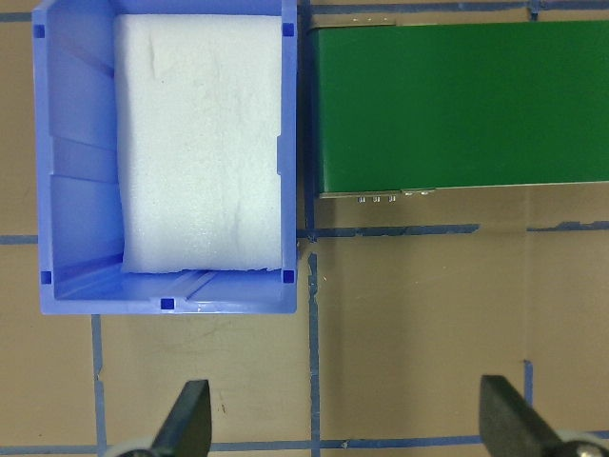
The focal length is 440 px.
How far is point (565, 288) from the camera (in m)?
0.49
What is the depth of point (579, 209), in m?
0.48
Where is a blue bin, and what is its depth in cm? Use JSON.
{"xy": [83, 281], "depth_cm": 38.7}
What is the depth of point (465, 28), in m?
0.40
